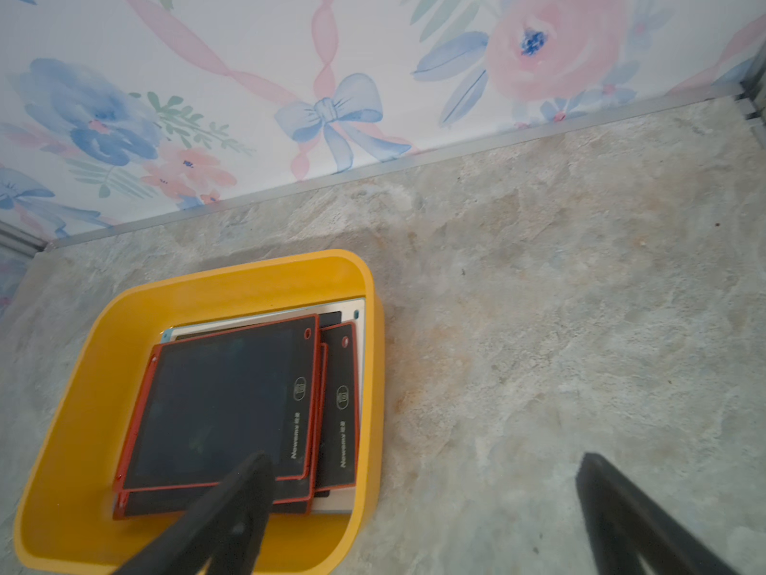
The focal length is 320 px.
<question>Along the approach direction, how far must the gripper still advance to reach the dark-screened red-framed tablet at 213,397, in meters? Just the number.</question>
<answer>0.19</answer>
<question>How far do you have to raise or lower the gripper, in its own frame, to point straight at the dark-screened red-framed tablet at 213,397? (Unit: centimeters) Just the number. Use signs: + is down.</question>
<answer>16</answer>
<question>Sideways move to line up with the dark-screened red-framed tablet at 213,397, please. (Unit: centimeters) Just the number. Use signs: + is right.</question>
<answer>-23</answer>
